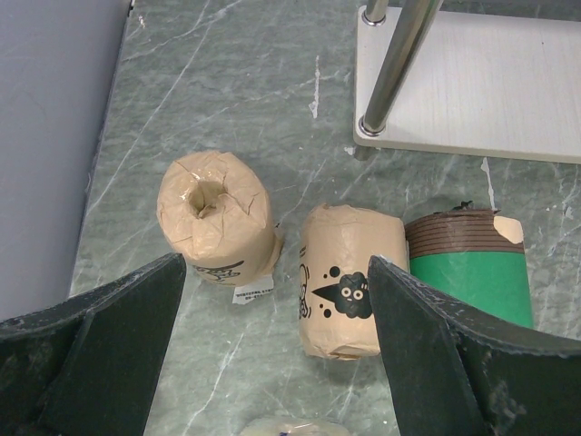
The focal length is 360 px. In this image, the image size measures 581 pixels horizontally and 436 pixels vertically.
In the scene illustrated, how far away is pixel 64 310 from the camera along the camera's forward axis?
3.45 inches

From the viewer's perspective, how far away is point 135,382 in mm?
110

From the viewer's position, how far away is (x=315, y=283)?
1.067ft

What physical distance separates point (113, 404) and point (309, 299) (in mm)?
241

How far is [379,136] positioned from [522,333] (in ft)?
1.134

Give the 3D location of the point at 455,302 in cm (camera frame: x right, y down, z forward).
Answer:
(4.6, 2.3, 9.9)

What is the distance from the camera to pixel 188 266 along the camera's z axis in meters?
0.412

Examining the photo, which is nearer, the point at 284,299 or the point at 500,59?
the point at 284,299

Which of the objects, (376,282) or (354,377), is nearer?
(376,282)

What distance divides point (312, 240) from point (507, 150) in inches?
9.76

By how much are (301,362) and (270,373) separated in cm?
3.6

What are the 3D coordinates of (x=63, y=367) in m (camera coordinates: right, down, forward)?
(-0.049, 0.032, 0.076)

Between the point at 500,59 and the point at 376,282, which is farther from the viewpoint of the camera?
the point at 500,59

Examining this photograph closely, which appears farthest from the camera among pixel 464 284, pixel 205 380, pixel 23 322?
pixel 205 380

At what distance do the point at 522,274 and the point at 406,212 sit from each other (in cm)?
14.8

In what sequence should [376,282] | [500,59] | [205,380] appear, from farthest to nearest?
1. [500,59]
2. [205,380]
3. [376,282]

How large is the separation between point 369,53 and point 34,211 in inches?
16.51

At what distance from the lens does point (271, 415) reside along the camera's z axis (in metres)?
0.366

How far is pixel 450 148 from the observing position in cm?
39.9

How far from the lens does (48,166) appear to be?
390 mm

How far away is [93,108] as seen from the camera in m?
0.466

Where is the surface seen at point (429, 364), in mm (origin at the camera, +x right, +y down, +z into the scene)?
(37, 38, 93)

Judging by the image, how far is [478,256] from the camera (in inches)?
12.48
